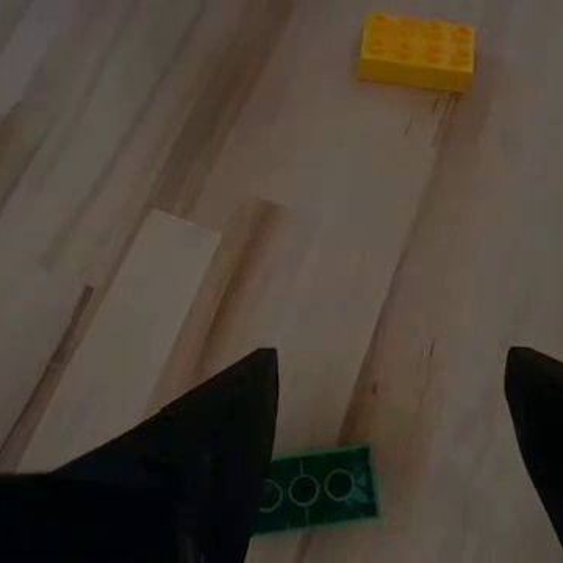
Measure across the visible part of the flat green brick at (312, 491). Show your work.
Physical size ≈ 3.1 cm
Edges: (306, 452), (318, 526)
Apparent size = sqrt((318 - 306)^2 + (526 - 452)^2) = 75 px
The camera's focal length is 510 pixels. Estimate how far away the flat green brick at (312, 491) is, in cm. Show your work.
Distance from the camera = focal length * physical size / apparent size = 510 * 3.1 / 75 = 21.1 cm
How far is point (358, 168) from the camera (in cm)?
28.4
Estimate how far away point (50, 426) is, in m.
0.24
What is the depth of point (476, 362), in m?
0.26
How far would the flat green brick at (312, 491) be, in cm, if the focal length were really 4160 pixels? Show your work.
Distance from the camera = focal length * physical size / apparent size = 4160 * 3.1 / 75 = 171.9 cm
